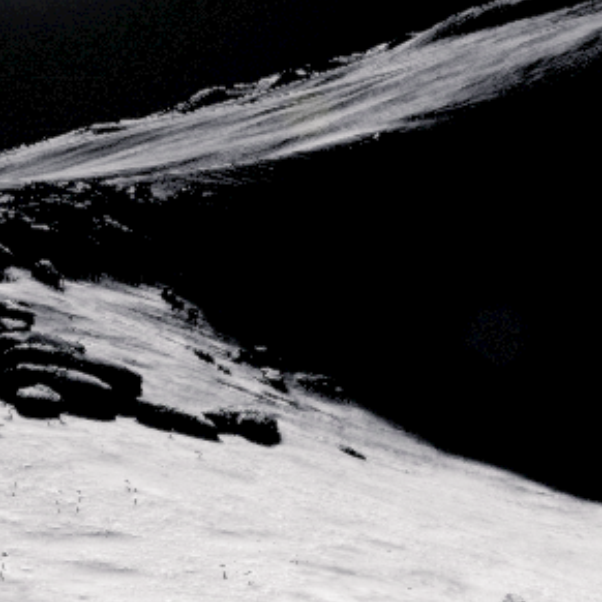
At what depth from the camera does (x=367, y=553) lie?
10.6 m

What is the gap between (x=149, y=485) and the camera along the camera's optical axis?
10780 mm

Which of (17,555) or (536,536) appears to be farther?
(536,536)

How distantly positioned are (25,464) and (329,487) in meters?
6.15

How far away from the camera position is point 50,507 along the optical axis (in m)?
9.15

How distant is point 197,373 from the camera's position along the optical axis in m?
19.8

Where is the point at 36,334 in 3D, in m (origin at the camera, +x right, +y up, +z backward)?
(-5.74, -0.61, -15.86)

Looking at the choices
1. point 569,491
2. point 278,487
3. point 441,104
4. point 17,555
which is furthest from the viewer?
point 441,104

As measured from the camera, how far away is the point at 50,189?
34772 mm

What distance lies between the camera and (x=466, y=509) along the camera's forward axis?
16.1 m

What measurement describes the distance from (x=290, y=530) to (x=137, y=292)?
16632mm

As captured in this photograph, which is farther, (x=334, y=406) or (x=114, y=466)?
(x=334, y=406)

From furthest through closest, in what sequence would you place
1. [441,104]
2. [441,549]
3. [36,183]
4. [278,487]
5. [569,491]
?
[441,104]
[36,183]
[569,491]
[278,487]
[441,549]

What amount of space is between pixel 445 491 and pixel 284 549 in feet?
28.1

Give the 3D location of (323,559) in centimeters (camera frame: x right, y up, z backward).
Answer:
(39, -348, -971)

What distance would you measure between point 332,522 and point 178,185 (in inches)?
1359

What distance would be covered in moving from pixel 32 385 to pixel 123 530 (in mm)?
5906

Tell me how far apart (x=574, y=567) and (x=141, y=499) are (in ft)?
28.9

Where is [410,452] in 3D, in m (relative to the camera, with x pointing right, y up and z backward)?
(3.44, -4.48, -20.61)

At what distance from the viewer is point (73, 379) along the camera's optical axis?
47.6 feet

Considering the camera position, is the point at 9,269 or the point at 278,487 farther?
the point at 9,269

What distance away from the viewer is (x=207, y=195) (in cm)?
4107

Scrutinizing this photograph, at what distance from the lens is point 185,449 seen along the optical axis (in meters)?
13.4
